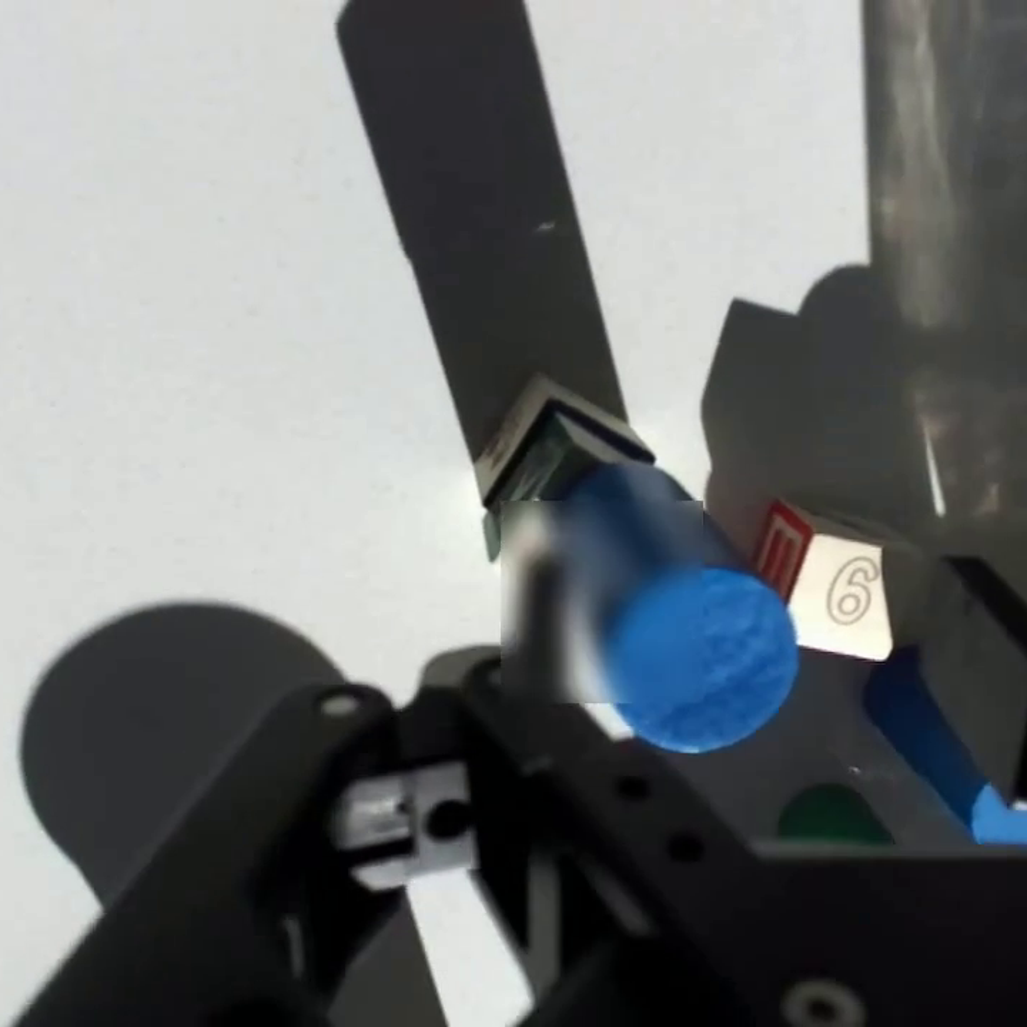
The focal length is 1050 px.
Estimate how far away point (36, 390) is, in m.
0.24
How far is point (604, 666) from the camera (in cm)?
15.0
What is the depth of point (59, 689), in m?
0.26
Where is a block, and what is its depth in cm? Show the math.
Location: (819, 565)
Opposite edges: (808, 646), (848, 527)
Size in pixels = √((848 - 808)² + (646 - 527)²) = 126 px
Real size ≈ 3.1 cm
Distance from the camera = focal length · real size / size in pixels = 1050 · 3.1 / 126 = 25.8 cm
